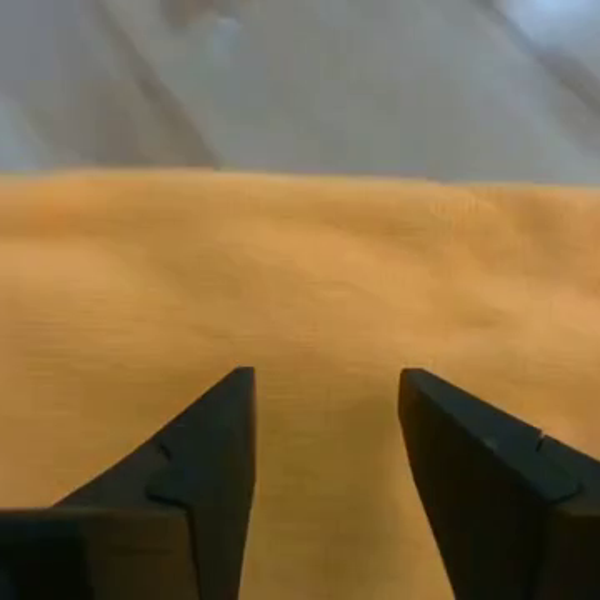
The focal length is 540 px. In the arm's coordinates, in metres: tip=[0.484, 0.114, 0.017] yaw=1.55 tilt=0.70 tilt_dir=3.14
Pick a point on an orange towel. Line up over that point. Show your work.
Orange towel: pixel (310, 269)
Spot straight below the gripper: (337, 404)
Offset right in the picture ≈ -0.006 m
Offset up in the picture ≈ 0.034 m
Picture right, in the arm's axes = (cos(yaw), sin(yaw)) = (cos(1.55), sin(1.55)) = (0.021, 1.000)
Picture up, in the arm's axes = (-sin(yaw), cos(yaw)) = (-1.000, 0.021)
Move = offset right × picture right + offset up × picture up = -0.006 × (0.021, 1.000) + 0.034 × (-1.000, 0.021) = (-0.034, -0.005) m
New position = tip + move = (0.484, 0.114) + (-0.034, -0.005) = (0.450, 0.109) m
Length of the move = √((-0.034)² + (-0.005)²) = 0.034 m
Lined up already (within 0.02 m)? 0.034 ≥ 0.02, so no
